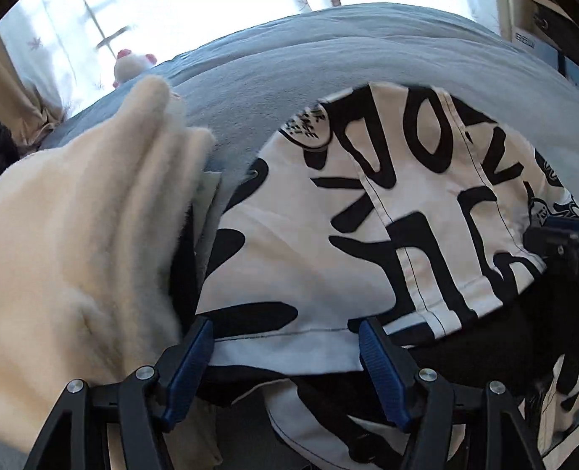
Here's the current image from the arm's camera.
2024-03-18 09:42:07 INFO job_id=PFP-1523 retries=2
The grey bed cover at [285, 77] is less than 10 cm from camera, true? Write 1 for yes and 0 for no.
0

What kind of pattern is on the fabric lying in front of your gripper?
zebra-like black stripes on cream

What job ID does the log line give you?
PFP-1523

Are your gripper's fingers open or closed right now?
The two fingers are spread open.

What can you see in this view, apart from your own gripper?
striped fabric, fluffy cream fabric, grey bedding, small whitish object at the back

